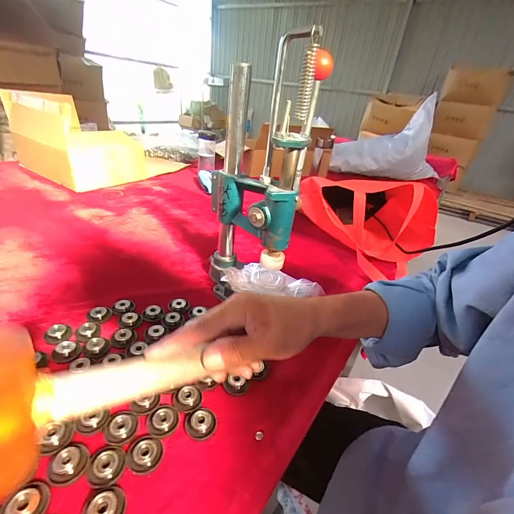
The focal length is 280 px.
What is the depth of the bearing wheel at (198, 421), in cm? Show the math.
Opposite edges: (201, 407), (201, 440)
True size ≈ 3.5 cm
Size in pixels = 440 - 407 = 33 px
Depth = focal length × true size / size in pixels = 280 × 3.5 / 33 = 29.7 cm
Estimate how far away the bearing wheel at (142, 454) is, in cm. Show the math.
Opposite edges: (145, 436), (145, 473)
True size ≈ 3.6 cm
Size in pixels = 473 - 436 = 37 px
Depth = focal length × true size / size in pixels = 280 × 3.6 / 37 = 27.2 cm
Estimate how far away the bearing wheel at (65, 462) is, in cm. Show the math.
Opposite edges: (85, 446), (50, 482)
True size ≈ 4.5 cm
Size in pixels = √((85 - 50)² + (482 - 446)²) = 50 px
Depth = focal length × true size / size in pixels = 280 × 4.5 / 50 = 25.2 cm
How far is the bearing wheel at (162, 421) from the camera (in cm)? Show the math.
Opposite edges: (162, 405), (162, 437)
True size ≈ 3.4 cm
Size in pixels = 437 - 405 = 32 px
Depth = focal length × true size / size in pixels = 280 × 3.4 / 32 = 29.8 cm
